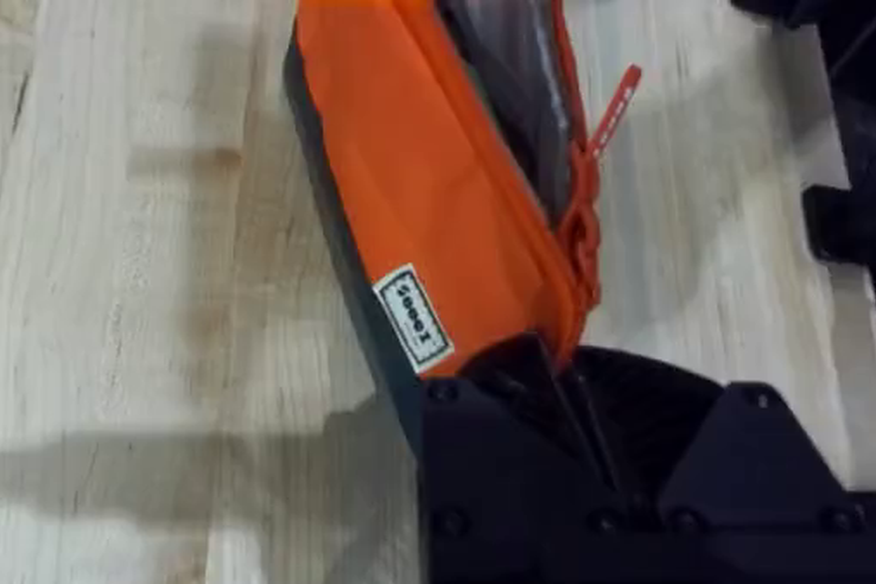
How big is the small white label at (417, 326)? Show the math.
Physical size ~ 3.5 cm
Edges: (389, 271), (437, 364)
Size in pixels = sqrt((437 - 389)**2 + (364 - 271)**2) = 105 px
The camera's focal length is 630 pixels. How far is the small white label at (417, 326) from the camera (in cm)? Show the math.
Distance from the camera = focal length * physical size / size in pixels = 630 * 3.5 / 105 = 21.0 cm
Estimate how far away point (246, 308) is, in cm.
26.6
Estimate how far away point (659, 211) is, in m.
0.342
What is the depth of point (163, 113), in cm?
28.0
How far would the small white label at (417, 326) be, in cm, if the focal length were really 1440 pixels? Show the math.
Distance from the camera = focal length * physical size / size in pixels = 1440 * 3.5 / 105 = 48.0 cm
